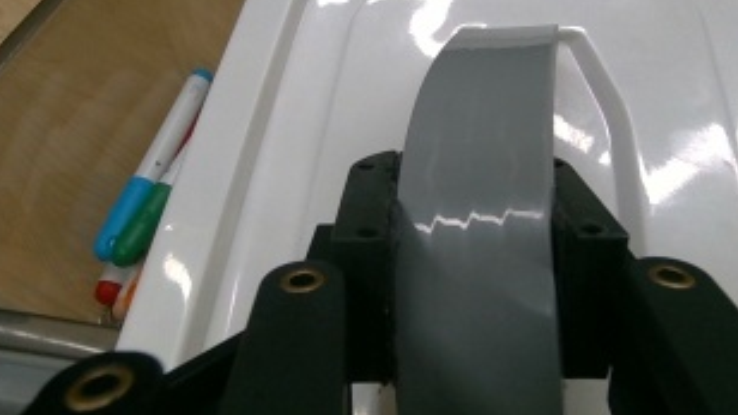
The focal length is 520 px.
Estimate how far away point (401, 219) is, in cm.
8.0
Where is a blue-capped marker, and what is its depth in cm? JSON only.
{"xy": [183, 113], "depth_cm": 32.1}
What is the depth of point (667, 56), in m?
0.152
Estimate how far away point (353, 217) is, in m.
0.079
